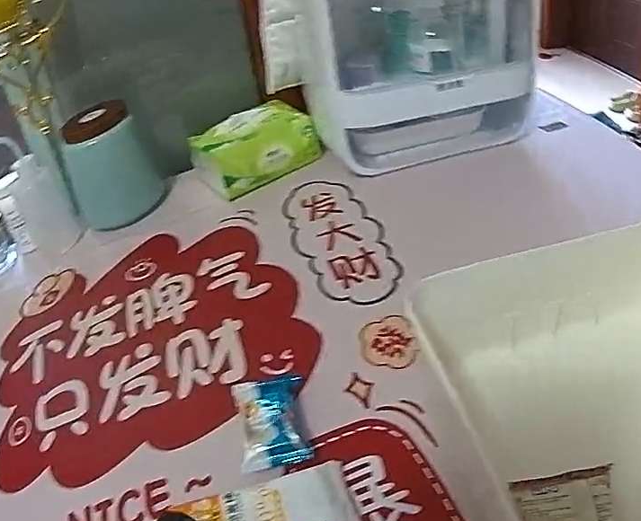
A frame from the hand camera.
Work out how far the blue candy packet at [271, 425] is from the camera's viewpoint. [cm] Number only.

35.3

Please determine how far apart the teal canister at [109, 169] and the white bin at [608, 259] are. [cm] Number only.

50.9

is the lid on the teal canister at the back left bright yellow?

No, it's dark brown

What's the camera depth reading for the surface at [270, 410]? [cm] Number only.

36.4

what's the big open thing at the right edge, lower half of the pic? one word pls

bin

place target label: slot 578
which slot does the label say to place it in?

slot 578

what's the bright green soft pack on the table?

a pack of tissues

